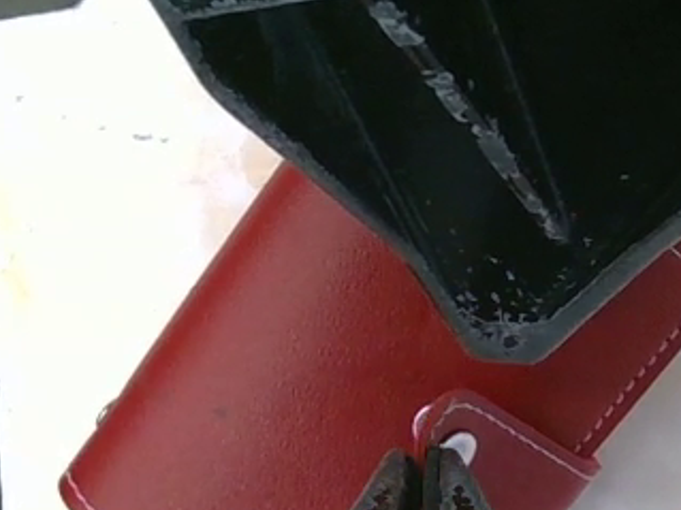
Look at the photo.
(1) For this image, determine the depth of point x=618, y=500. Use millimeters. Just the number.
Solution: 179
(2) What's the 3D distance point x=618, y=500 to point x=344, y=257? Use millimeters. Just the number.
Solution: 78
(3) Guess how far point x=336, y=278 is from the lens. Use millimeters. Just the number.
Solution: 155
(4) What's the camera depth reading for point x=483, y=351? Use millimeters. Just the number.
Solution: 136
